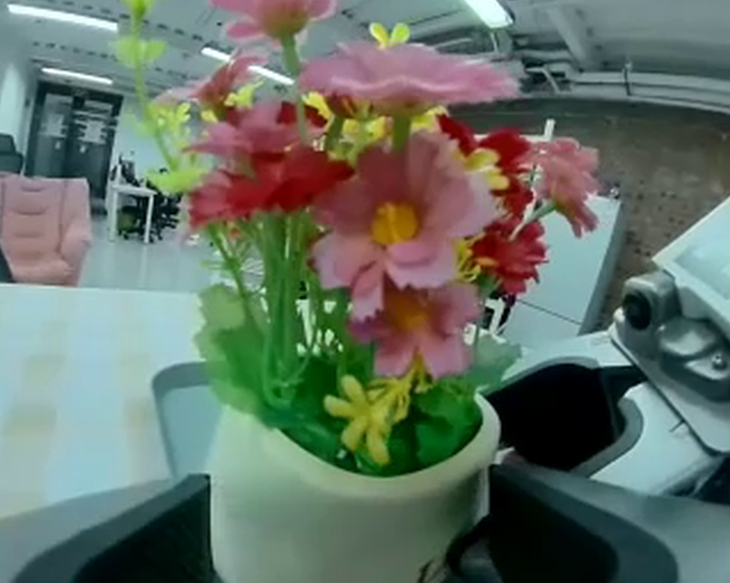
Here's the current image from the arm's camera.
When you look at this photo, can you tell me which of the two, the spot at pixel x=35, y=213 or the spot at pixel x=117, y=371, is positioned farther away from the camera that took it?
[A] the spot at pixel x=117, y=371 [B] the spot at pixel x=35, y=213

[B]

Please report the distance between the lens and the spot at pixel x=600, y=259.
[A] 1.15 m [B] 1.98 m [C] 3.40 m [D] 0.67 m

[B]

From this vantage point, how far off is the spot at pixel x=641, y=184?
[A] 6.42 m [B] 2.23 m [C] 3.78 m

[B]

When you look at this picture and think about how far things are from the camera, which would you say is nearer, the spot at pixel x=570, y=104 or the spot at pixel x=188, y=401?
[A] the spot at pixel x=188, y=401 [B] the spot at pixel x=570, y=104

[A]

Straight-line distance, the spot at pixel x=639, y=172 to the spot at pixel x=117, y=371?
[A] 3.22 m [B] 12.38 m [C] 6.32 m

[A]

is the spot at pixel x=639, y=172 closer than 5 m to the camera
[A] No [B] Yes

[B]

